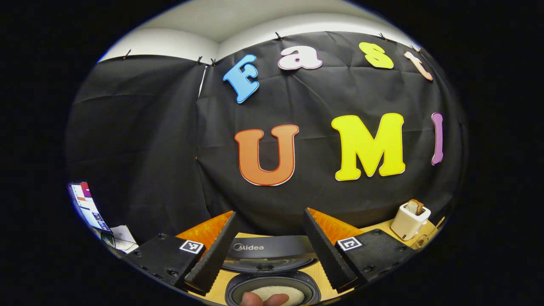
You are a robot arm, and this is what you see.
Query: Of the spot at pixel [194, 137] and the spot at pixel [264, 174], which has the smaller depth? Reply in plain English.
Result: The spot at pixel [264, 174], by the look of it.
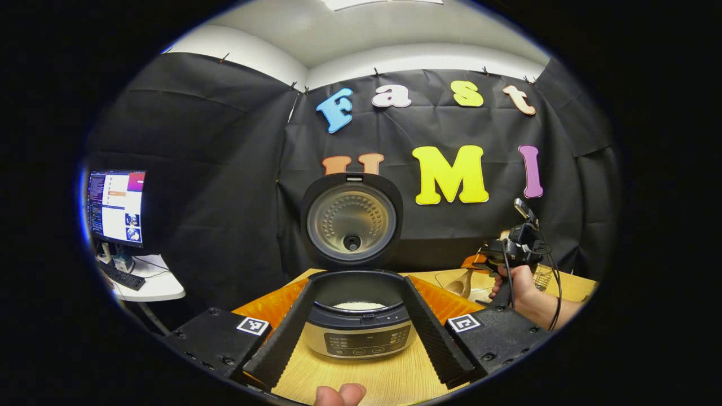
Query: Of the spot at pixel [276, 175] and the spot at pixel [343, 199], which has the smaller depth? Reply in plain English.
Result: The spot at pixel [343, 199], by the look of it.
